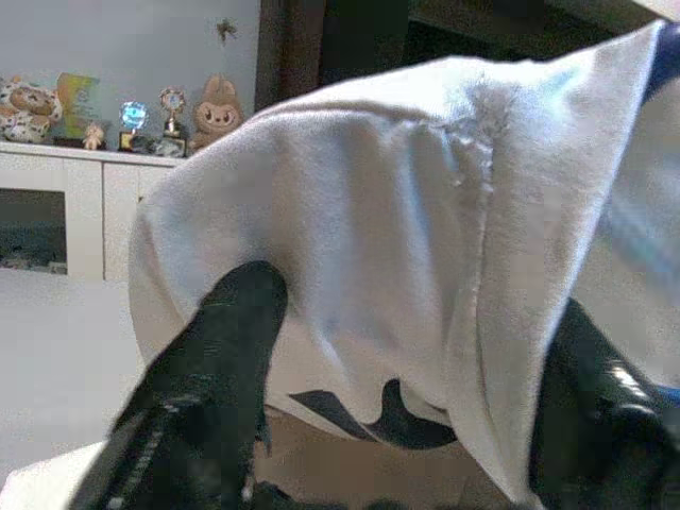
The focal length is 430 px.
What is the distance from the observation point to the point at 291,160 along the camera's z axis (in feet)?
0.290

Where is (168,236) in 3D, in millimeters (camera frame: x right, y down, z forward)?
(-43, -5, 104)

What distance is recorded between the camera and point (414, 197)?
7.8 cm

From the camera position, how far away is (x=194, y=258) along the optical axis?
10.7cm

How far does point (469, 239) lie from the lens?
0.073 m

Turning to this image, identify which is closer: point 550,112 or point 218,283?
point 550,112

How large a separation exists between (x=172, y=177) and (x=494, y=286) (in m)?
0.076

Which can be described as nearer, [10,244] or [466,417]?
[466,417]

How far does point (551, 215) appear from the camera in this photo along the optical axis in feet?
0.216

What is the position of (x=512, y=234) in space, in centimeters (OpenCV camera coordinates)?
(2.7, -0.4, 6.8)

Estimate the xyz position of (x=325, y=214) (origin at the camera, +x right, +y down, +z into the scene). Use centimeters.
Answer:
(-0.4, -0.9, 9.1)

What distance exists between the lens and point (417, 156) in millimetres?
76

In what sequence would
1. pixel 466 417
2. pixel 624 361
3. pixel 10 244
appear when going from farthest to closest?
pixel 10 244 > pixel 466 417 > pixel 624 361

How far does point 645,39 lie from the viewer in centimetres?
6.6

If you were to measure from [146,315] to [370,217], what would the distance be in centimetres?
7.4

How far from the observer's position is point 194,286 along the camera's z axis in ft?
0.358

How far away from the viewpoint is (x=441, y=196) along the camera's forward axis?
0.075 meters

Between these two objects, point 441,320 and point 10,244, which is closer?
point 441,320

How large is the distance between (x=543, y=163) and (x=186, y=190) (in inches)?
2.99

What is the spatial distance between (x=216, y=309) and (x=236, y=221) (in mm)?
29

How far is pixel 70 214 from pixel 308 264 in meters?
0.891

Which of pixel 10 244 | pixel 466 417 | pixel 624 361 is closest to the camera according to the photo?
pixel 624 361

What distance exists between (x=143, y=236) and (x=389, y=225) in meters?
0.062
